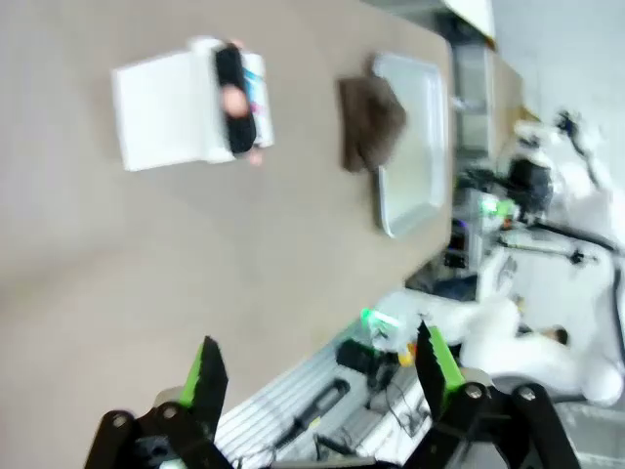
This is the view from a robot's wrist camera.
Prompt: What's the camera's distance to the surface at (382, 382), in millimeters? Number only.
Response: 1092

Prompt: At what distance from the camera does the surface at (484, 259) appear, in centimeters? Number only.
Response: 207.0

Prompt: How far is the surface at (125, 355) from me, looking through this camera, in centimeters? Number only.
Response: 33.1

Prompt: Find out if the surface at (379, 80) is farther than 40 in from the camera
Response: Nope.

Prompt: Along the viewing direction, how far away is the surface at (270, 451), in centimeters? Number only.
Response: 75.0

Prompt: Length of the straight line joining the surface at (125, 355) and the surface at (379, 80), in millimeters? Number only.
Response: 548

